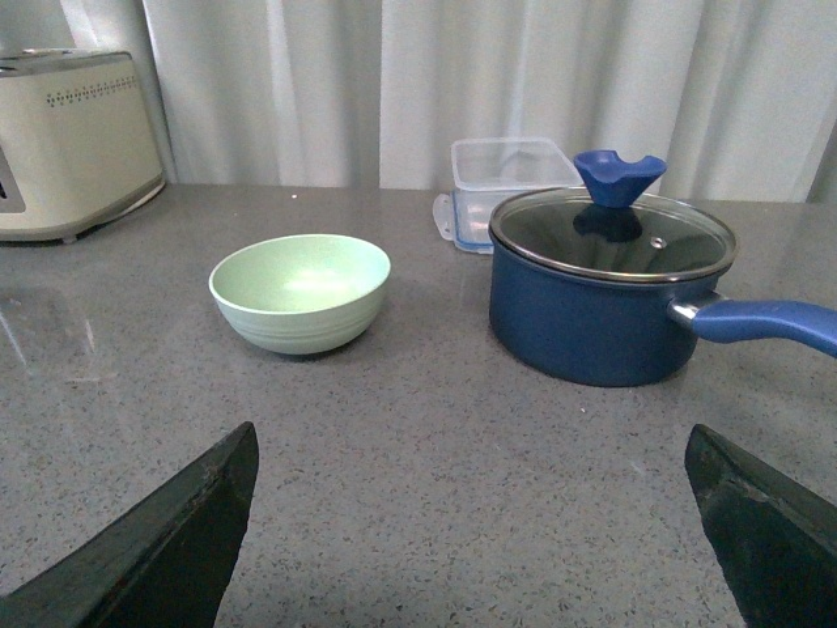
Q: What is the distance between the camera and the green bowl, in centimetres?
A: 44cm
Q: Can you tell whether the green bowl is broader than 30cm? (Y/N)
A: N
